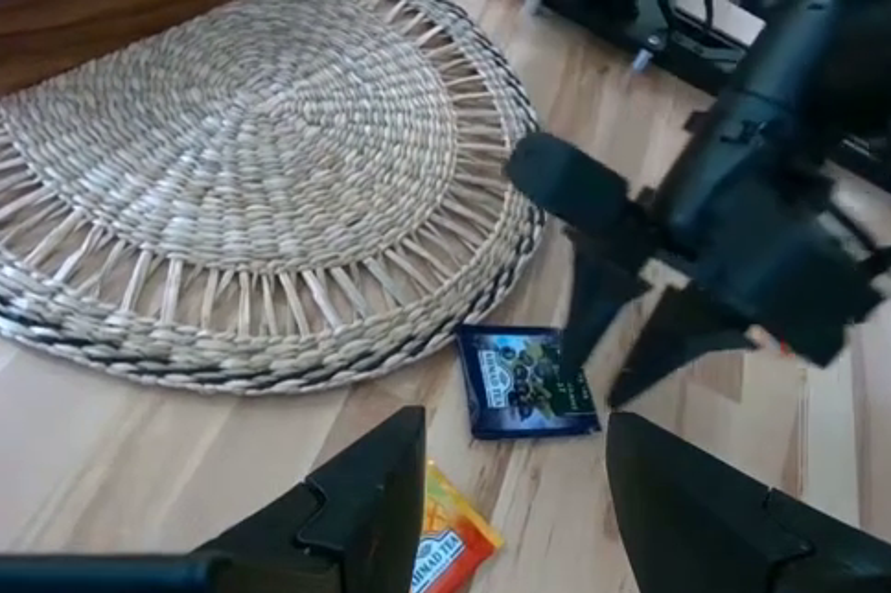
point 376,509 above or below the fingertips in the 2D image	below
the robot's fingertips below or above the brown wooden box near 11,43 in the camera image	below
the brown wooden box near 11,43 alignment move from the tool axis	23.5 centimetres to the left, 9.1 centimetres up
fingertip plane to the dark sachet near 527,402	19.1 centimetres
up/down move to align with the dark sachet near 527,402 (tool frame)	8.6 centimetres down
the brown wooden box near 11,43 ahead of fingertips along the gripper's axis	21.9 centimetres
